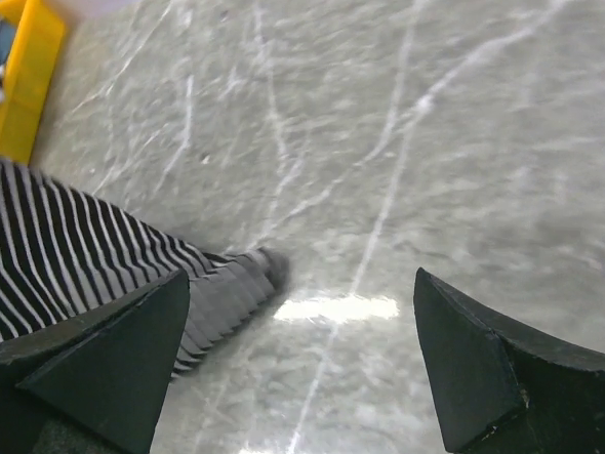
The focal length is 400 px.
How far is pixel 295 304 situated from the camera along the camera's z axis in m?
0.35

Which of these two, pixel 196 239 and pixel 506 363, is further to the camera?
pixel 196 239

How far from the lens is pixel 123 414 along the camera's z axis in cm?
10.0

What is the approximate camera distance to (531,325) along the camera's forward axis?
0.27m

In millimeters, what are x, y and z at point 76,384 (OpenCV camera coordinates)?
(-46, 32, 81)

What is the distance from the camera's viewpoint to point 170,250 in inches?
14.20

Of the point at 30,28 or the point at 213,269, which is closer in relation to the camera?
the point at 213,269

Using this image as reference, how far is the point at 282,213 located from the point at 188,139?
16.3 cm

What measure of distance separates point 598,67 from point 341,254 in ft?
0.82

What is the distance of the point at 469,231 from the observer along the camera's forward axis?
1.010ft

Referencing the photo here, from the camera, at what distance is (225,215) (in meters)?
0.41

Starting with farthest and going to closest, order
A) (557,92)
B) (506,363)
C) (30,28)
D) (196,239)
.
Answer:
1. (30,28)
2. (196,239)
3. (557,92)
4. (506,363)

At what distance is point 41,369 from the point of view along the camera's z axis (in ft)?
0.24

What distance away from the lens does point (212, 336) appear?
13.47 inches

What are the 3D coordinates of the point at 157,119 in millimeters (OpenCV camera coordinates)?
(-177, -131, 496)

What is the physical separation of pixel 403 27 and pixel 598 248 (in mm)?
264

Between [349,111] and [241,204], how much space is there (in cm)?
13.9

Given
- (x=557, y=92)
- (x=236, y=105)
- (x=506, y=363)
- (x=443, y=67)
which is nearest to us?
(x=506, y=363)

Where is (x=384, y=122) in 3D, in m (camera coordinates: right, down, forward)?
(0.074, -0.095, 0.367)

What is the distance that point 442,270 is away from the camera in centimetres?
30.7

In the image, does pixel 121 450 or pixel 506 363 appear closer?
pixel 506 363

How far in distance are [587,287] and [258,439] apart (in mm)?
271

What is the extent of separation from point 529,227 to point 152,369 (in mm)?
276
